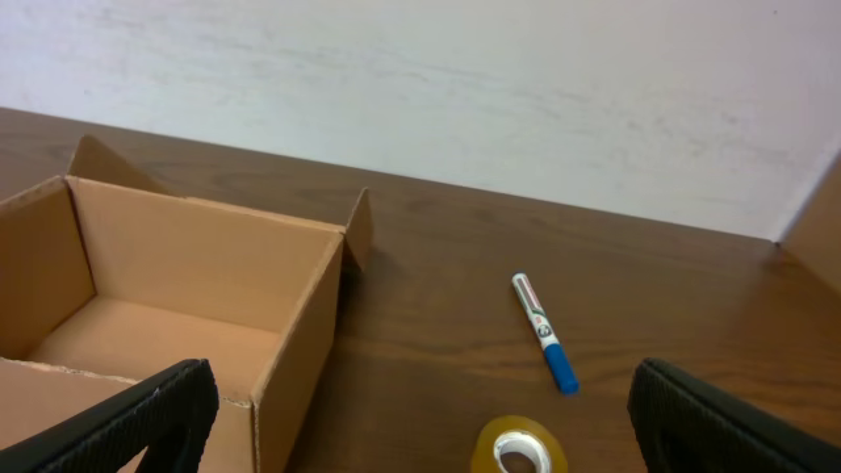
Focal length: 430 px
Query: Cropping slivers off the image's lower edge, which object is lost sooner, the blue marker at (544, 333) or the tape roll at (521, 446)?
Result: the tape roll
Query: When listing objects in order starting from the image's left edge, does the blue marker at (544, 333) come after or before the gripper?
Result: after
